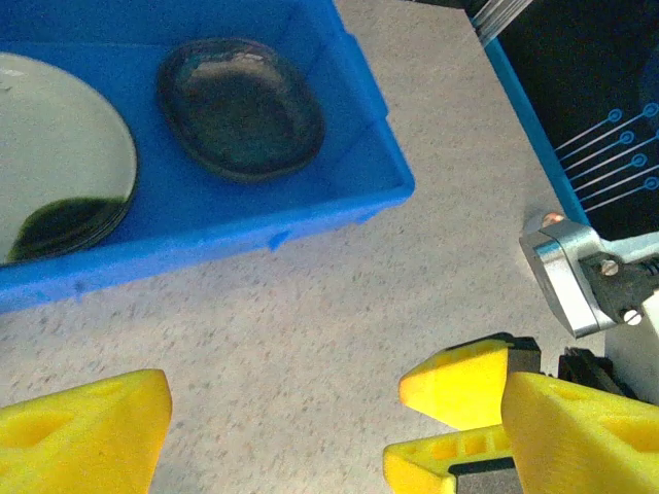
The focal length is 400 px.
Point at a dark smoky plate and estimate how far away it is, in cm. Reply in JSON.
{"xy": [239, 109], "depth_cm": 37.4}
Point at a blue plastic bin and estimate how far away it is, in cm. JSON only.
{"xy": [341, 124], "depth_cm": 37.5}
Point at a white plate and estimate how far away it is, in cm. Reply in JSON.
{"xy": [51, 166], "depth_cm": 27.6}
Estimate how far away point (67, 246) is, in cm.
25.9
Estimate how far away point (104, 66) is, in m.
0.343
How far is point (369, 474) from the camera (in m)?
0.333
